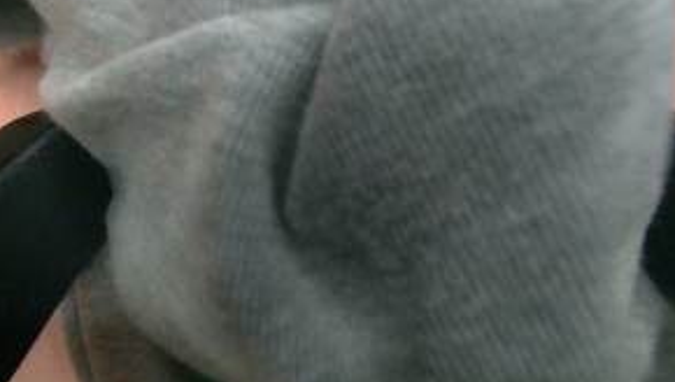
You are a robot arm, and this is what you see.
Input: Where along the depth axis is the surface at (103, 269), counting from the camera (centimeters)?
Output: 8.3
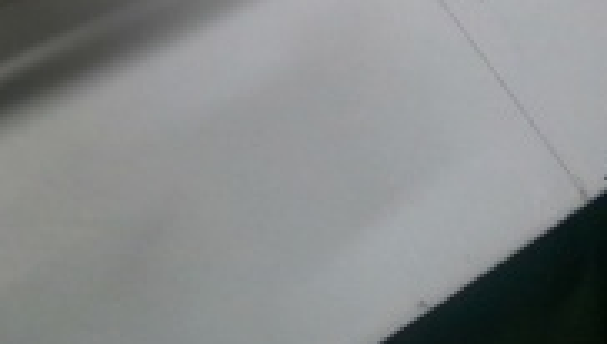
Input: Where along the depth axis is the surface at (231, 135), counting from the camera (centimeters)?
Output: 16.4
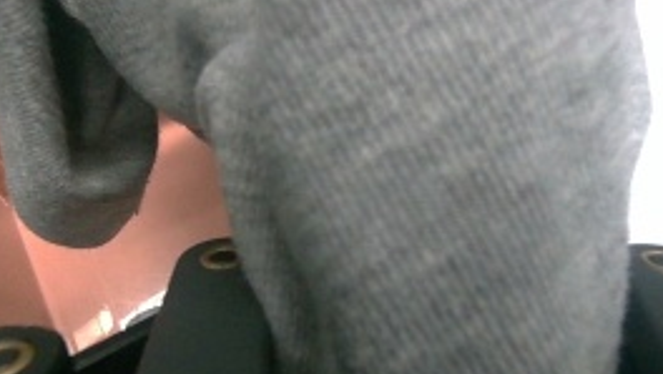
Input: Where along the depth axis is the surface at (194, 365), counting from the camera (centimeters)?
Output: 6.2
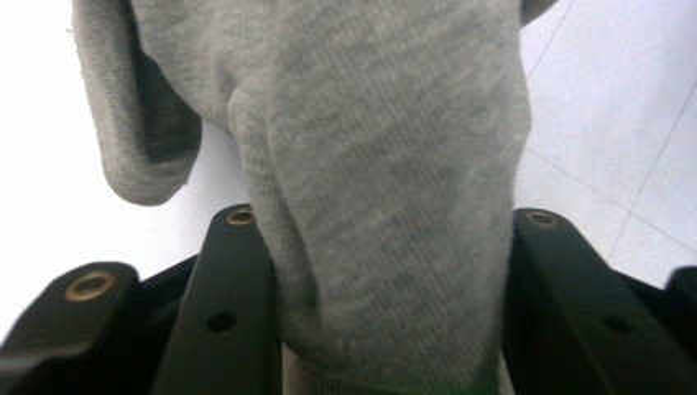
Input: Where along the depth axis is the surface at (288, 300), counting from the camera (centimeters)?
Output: 6.8
